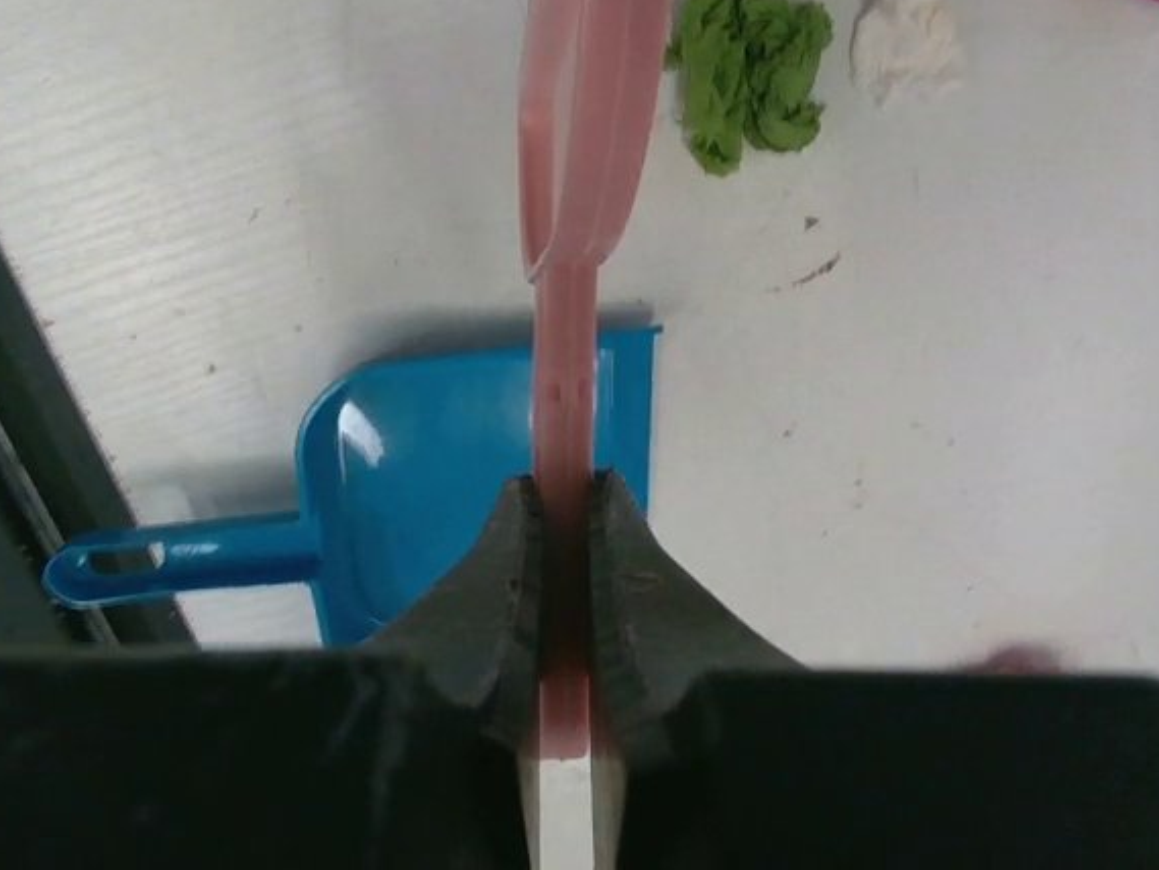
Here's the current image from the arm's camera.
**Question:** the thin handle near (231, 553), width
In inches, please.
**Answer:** 0.8 in

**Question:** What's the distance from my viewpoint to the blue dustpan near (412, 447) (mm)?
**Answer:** 282 mm

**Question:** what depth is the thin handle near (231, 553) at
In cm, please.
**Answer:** 26.5 cm

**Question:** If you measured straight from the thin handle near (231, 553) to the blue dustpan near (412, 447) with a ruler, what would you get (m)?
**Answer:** 0.063 m

